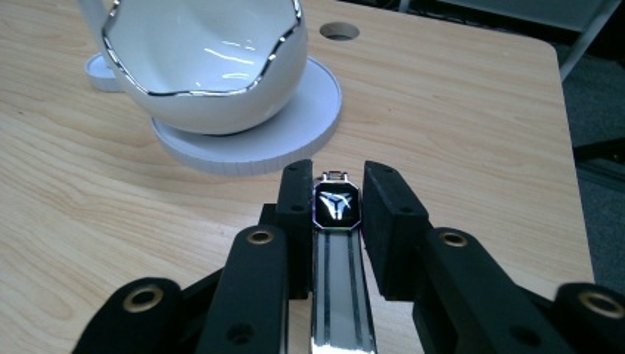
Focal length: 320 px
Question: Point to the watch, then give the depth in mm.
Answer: (336,205), 107 millimeters

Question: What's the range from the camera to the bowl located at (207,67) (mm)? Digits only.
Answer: 271

